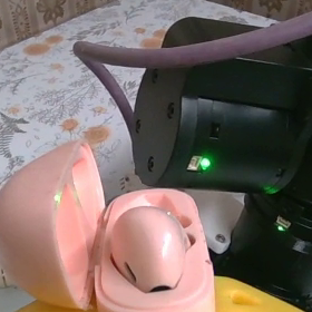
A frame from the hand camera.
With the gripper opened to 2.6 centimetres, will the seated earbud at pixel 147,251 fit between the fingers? Yes.
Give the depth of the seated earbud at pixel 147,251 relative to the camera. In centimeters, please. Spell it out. Seven centimetres.
